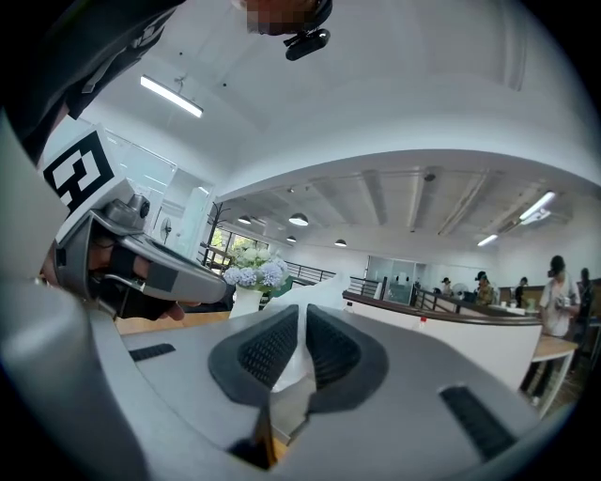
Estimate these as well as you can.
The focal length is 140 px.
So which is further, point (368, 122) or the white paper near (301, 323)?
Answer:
point (368, 122)
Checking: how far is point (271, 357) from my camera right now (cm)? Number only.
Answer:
7
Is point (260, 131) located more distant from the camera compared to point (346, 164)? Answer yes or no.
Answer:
yes
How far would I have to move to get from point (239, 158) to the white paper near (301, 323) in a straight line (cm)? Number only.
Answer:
366
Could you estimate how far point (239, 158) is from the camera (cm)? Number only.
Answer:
289
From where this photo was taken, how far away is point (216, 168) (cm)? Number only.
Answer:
279
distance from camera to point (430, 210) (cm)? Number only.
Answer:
317
